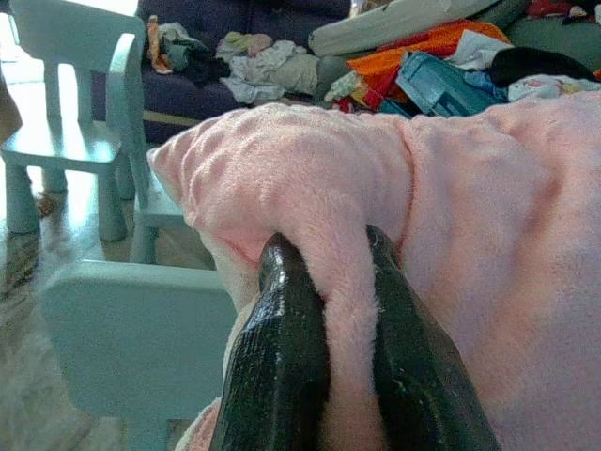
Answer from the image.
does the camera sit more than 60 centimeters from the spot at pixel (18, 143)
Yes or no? Yes
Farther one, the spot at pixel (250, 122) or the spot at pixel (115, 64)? spot at pixel (115, 64)
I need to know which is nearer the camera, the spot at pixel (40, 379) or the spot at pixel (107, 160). spot at pixel (40, 379)
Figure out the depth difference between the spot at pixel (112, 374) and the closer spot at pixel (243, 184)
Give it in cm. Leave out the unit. 25.4
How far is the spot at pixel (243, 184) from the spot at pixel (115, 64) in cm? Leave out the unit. 79.8
